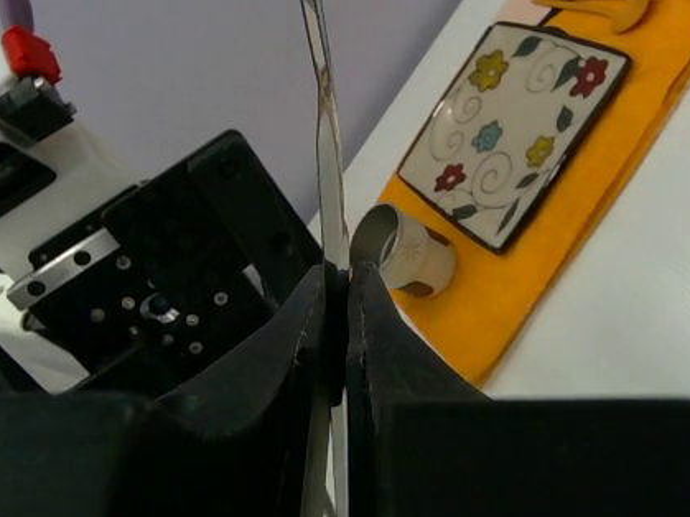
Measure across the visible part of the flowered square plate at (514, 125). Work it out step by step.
Physical span ≈ 20.9 cm
Edges: (444, 214), (567, 37)
Span in the image = sqrt((567 - 444)^2 + (214 - 37)^2) = 216 px
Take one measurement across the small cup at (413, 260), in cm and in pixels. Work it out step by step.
Physical span ≈ 10.3 cm
Edges: (359, 224), (448, 284)
Span in the image = sqrt((448 - 359)^2 + (284 - 224)^2) = 107 px
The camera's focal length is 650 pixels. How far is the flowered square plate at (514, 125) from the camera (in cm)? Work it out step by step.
Distance = focal length * physical span / span in the image = 650 * 20.9 / 216 = 62.9 cm
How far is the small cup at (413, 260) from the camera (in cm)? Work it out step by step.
Distance = focal length * physical span / span in the image = 650 * 10.3 / 107 = 62.6 cm
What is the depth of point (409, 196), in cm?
72.6
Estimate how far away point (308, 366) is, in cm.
8.6
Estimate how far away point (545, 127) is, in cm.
60.3
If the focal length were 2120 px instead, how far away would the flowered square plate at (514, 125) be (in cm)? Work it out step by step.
Distance = focal length * physical span / span in the image = 2120 * 20.9 / 216 = 205.1 cm
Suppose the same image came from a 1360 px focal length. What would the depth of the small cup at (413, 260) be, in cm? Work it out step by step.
Distance = focal length * physical span / span in the image = 1360 * 10.3 / 107 = 130.9 cm
